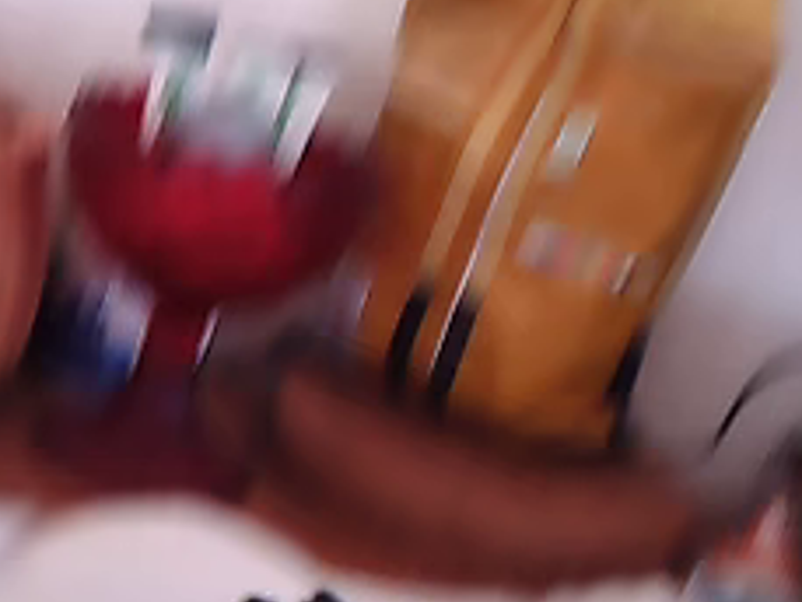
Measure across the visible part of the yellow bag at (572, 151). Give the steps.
Actual span ≈ 14.0 cm
Opposite edges: (393, 92), (715, 199)
Span in the image = √((715 - 393)² + (199 - 92)²) = 339 px
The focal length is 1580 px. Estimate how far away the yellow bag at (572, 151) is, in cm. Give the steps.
Depth = focal length · actual span / span in the image = 1580 · 14.0 / 339 = 65.3 cm
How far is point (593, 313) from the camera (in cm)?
65.1
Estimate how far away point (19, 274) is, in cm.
62.4
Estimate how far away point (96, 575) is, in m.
0.517
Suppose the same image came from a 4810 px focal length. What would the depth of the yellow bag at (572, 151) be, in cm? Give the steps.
Depth = focal length · actual span / span in the image = 4810 · 14.0 / 339 = 198.6 cm
